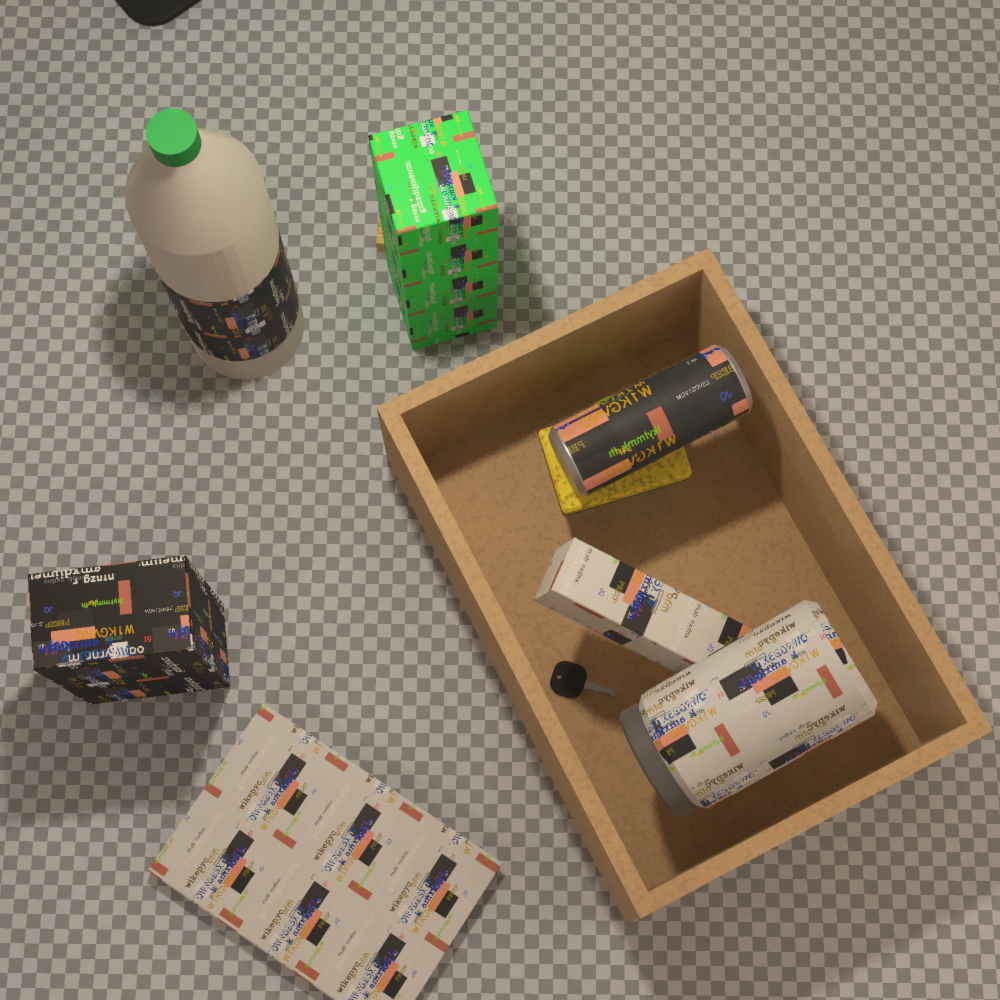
| which nearer pixel (506,214) vs pixel (756,750) | Pixel (756,750). |
| camera range to the key near (574,681) | 117.8 centimetres. |
| the can near (651,419) depth estimate | 109.1 centimetres. |
| the book near (324,865) camera range | 113.6 centimetres. |
| direct distance pixel (89,608)–the book near (324,865) | 25.2 centimetres. |
| the box near (128,630) observed depth | 103.4 centimetres. |
